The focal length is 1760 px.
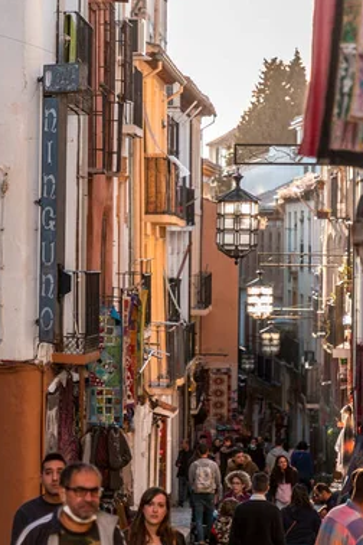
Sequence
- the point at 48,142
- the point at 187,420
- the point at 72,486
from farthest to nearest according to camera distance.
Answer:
the point at 187,420, the point at 48,142, the point at 72,486

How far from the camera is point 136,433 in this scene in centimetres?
3481

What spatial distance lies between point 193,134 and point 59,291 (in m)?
33.1

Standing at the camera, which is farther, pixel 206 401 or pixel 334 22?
pixel 206 401

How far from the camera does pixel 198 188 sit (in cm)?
5708

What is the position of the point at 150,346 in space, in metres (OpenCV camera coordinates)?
(-0.66, 1.59, 37.68)

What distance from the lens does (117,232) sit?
33069 millimetres

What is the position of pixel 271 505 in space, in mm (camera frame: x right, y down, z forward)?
(807, 2084, 15782)

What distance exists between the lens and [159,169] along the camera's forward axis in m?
38.5

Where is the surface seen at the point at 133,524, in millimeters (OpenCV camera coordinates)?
(-308, 1604, 11259)

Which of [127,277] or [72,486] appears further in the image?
[127,277]

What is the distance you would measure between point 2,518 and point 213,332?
1643 inches

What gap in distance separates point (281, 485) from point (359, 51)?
62.7 ft

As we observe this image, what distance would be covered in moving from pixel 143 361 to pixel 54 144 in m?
12.6

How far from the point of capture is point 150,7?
42.9 metres

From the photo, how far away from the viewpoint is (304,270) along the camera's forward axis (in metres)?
77.3

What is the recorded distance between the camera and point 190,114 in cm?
5079

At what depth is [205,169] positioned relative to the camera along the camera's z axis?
2492 inches

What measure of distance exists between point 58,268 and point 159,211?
1621 cm

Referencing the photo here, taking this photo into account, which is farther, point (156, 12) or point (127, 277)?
point (156, 12)

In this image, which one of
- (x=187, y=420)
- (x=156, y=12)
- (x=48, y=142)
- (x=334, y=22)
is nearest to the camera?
(x=334, y=22)

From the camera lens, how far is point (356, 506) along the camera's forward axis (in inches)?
410

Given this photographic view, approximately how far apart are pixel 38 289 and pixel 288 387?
57335 mm
